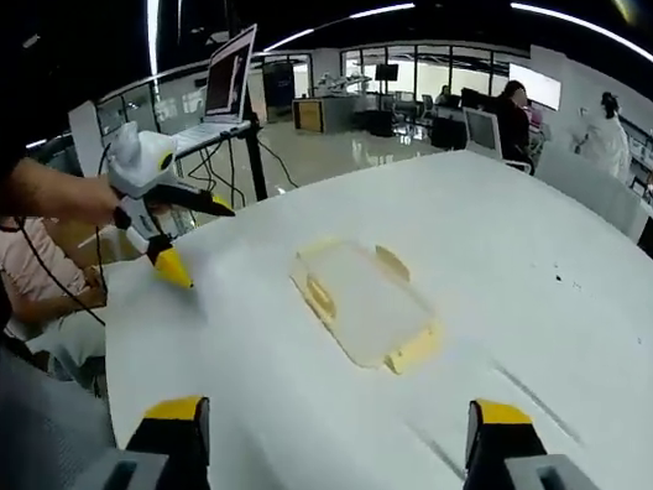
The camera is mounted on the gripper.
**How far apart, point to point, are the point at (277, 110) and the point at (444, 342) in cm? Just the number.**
686.8

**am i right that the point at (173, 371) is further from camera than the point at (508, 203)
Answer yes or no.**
No

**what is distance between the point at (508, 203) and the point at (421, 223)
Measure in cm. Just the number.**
28.0

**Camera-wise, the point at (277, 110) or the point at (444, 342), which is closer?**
point at (444, 342)

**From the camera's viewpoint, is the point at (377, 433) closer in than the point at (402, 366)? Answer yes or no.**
Yes

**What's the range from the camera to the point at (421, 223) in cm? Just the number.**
41.3

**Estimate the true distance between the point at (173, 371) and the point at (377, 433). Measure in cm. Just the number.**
20.6

